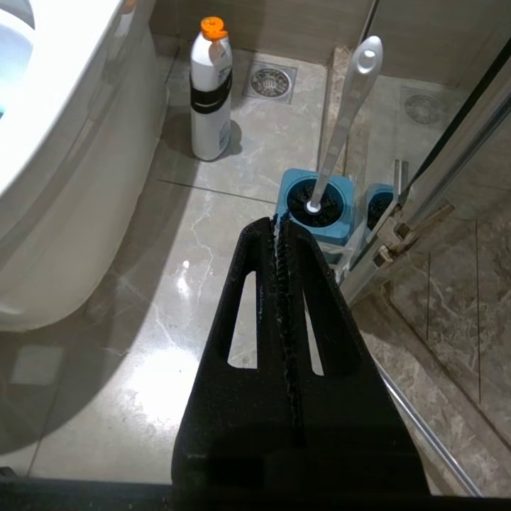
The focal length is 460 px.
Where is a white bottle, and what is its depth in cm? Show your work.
Pixel: (209, 93)
Opposite edges: (189, 88), (231, 88)
Size in the image = 231 − 189 = 42 px
Physical size ≈ 6.7 cm
Distance = focal length × physical size ÷ size in the image = 460 × 6.7 ÷ 42 = 73.4 cm
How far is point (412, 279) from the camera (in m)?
0.754
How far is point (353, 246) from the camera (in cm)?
59.2
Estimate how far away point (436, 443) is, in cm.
62.5
